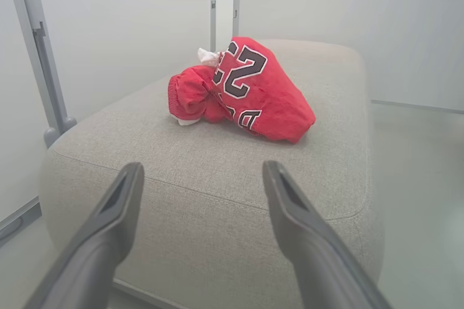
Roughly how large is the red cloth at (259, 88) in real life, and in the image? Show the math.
Actual size ≈ 18.3 cm
Opposite edges: (183, 71), (304, 99)
Size in the image = √((304 − 183)² + (99 − 71)²) = 124 px
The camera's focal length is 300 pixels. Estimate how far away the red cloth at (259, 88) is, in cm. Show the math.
Distance from the camera = focal length × actual size / size in the image = 300 × 18.3 / 124 = 44.3 cm
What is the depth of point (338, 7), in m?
1.203
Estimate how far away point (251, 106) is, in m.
0.436
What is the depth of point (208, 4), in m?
1.573
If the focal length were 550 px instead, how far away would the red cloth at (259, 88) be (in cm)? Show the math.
Distance from the camera = focal length × actual size / size in the image = 550 × 18.3 / 124 = 81.2 cm
